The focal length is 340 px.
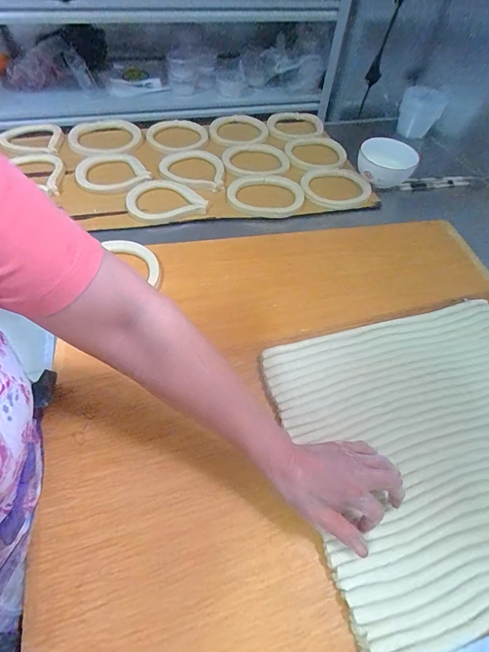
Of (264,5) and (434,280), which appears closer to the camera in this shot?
(434,280)

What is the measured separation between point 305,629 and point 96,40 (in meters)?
2.044

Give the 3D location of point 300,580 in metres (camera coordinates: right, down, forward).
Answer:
(0.061, 0.279, 0.368)

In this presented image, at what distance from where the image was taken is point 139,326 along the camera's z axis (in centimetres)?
27.6

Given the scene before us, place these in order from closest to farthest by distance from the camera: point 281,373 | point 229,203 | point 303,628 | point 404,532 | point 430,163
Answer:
point 303,628 → point 404,532 → point 281,373 → point 229,203 → point 430,163

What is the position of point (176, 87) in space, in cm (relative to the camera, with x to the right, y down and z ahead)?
(-31.4, -109.6, 154.3)

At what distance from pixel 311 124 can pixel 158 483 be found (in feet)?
3.676

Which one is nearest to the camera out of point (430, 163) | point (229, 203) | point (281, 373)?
point (281, 373)

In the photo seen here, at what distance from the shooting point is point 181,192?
2.542ft

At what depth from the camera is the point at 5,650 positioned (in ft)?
1.122

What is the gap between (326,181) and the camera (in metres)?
0.864

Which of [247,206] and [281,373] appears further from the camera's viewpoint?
[247,206]

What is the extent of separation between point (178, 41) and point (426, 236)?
146.7cm

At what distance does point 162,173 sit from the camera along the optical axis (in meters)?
0.814

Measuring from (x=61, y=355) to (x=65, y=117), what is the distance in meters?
1.537

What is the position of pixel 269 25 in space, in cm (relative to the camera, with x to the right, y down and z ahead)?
(10.6, -130.2, 145.2)

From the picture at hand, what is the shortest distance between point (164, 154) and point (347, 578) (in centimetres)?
95.7

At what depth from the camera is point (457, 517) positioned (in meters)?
0.404

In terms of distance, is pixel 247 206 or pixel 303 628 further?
pixel 247 206

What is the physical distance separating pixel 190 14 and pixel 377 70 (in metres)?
0.829

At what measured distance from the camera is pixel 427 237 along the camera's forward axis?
2.400ft

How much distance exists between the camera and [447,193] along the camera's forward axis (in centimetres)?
93.0

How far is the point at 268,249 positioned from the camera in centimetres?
68.7
